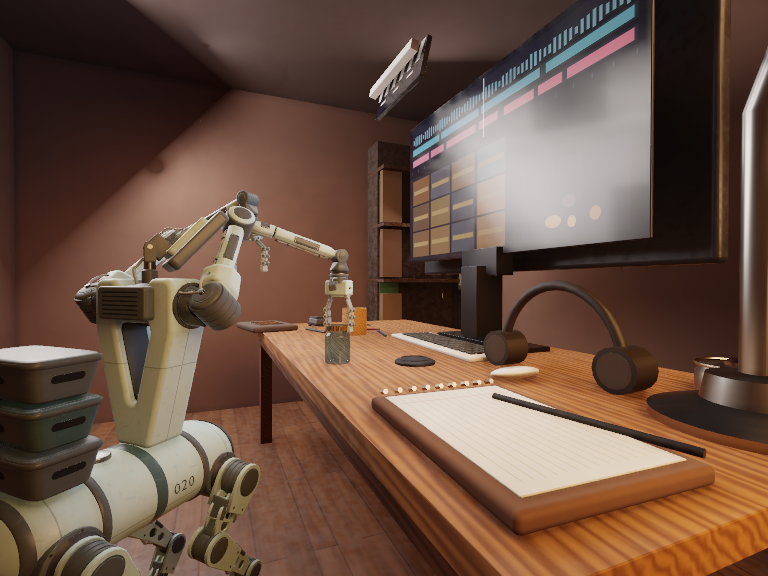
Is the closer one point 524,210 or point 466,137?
point 524,210

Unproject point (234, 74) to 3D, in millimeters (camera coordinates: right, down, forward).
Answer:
(-1129, -1612, 3057)

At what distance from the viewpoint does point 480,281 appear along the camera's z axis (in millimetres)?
1759

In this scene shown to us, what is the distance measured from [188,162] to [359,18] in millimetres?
1694

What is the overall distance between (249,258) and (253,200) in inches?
82.92

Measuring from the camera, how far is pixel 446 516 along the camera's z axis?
472 millimetres

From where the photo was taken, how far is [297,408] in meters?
3.314

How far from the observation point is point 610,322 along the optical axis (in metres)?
1.032

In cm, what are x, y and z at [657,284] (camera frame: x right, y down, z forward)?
(143.6, -1.8, 212.6)

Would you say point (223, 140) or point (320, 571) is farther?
point (223, 140)

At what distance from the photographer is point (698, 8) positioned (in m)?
1.158

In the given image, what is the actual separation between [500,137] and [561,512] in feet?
5.225

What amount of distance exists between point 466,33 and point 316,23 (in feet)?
3.065

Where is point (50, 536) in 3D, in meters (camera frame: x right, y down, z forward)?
(-0.619, 0.462, 0.752)

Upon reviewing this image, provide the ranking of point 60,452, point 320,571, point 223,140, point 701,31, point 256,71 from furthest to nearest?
point 223,140 → point 256,71 → point 320,571 → point 701,31 → point 60,452

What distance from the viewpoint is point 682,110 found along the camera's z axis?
1198 mm

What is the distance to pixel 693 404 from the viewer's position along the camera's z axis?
2.589ft

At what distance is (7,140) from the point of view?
2668 mm

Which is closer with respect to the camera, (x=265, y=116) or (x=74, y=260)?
(x=74, y=260)

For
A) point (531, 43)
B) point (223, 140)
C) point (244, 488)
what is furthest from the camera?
point (223, 140)

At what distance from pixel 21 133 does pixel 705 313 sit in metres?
4.255

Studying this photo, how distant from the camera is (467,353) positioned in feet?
4.813

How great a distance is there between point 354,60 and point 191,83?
4.374 ft
